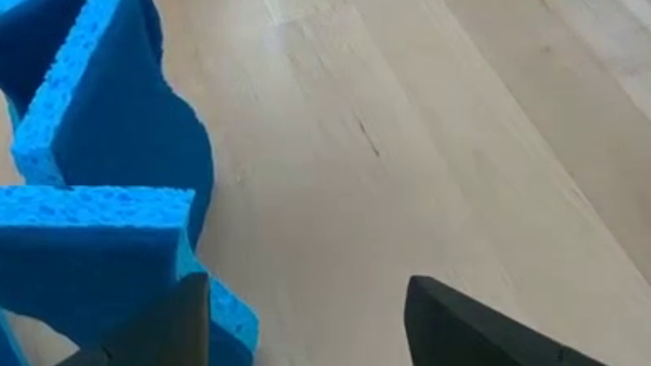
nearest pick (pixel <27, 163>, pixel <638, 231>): pixel <27, 163>
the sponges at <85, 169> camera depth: 14.9cm
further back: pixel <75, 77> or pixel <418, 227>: pixel <418, 227>
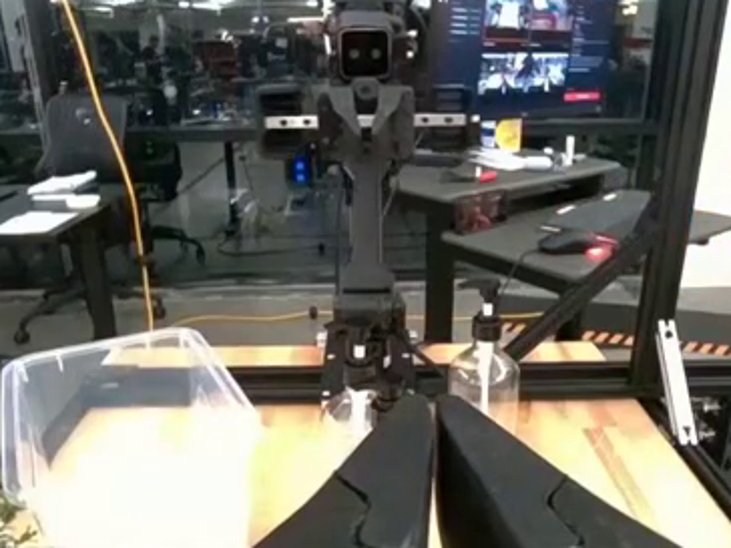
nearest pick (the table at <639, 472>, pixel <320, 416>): the table at <639, 472>
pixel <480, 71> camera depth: 132.5cm
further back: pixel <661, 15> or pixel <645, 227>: pixel <661, 15>
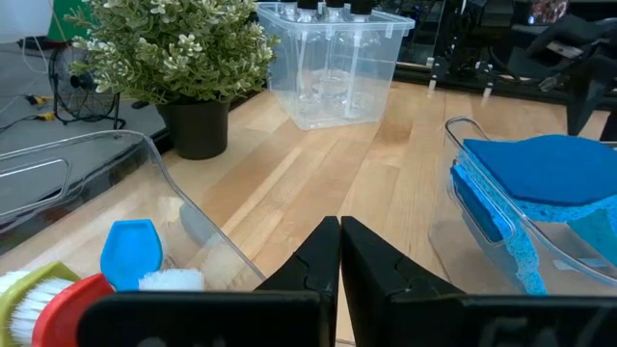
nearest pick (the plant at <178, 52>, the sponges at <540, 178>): the sponges
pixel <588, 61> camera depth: 32.1cm
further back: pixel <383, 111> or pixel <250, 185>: pixel <383, 111>
